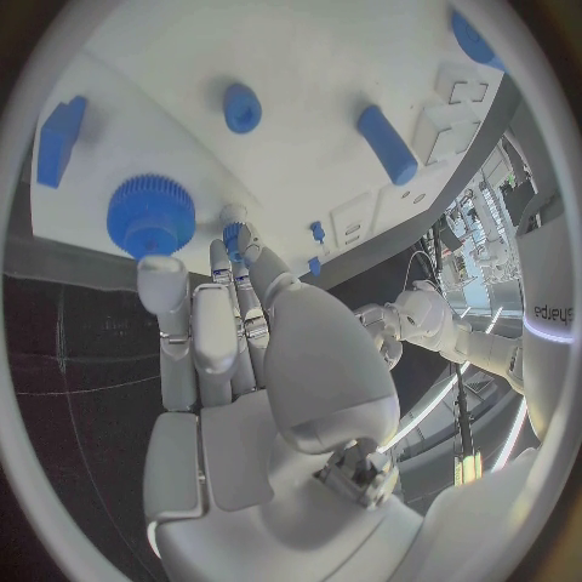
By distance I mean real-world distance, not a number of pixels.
<question>need distance the point at column 399, row 210 to the point at column 369, row 190</question>
<answer>10.7 cm</answer>
<question>Quick check: how far is the point at column 255, row 155 from the point at column 252, row 166?</question>
<answer>0.7 cm</answer>
<question>How much is the distance from the point at column 278, row 239 to the point at column 215, row 148?</question>
<answer>12.7 cm</answer>
<question>The point at column 369, row 190: less than 8 cm from camera? Reply YES or NO.</question>
<answer>NO</answer>
<question>Quick one: depth of the point at column 358, row 215?</question>
<answer>18.3 cm</answer>
